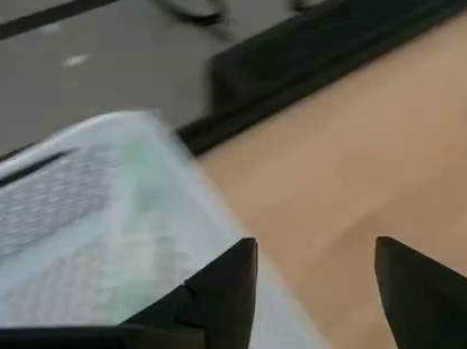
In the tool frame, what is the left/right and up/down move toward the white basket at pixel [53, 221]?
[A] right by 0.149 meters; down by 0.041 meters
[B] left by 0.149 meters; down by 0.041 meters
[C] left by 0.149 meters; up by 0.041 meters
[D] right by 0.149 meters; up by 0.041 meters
B
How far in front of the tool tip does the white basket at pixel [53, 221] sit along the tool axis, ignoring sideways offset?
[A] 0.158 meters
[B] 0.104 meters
B
